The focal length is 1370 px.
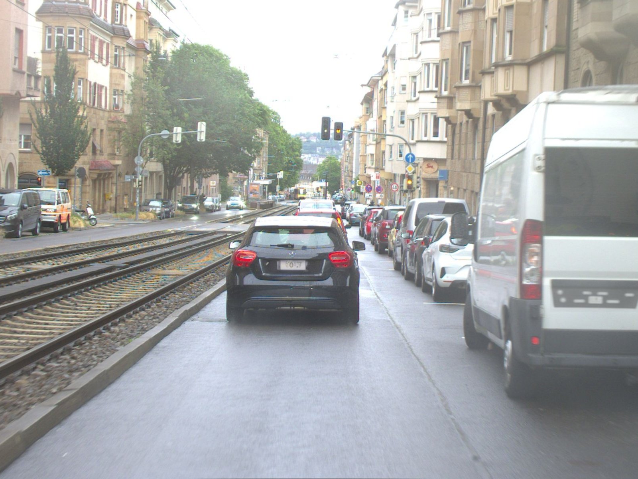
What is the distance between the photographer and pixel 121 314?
20893mm

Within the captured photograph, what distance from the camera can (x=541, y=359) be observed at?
33.6 feet

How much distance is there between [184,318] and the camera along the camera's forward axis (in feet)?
63.2

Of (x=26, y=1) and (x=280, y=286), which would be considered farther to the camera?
(x=26, y=1)

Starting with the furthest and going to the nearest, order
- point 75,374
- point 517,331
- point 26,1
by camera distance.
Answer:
point 26,1 > point 75,374 > point 517,331

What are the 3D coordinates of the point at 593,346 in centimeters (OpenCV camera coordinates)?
(206, 80, 1031)

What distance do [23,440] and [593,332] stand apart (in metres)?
4.39

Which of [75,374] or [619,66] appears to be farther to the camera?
[619,66]

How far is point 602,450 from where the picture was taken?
10118 mm

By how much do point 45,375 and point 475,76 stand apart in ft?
158

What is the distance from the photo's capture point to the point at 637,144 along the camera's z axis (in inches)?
406

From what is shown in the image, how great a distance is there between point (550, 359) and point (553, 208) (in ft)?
3.70

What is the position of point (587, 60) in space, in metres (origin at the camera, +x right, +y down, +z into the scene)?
(7.09, -4.68, 36.12)

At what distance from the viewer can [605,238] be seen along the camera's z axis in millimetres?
10335

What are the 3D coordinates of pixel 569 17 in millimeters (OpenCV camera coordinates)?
(7214, -6334, 39389)

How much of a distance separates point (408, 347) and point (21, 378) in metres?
5.42

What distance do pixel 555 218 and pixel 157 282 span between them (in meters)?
21.3

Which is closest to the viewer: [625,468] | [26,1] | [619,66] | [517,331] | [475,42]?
[625,468]

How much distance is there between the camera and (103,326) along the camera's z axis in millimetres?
18543

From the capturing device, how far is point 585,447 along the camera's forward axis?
9439 mm

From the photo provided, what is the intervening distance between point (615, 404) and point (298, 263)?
6837 millimetres

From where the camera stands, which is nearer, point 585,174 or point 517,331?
point 585,174

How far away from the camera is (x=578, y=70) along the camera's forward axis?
1552 inches
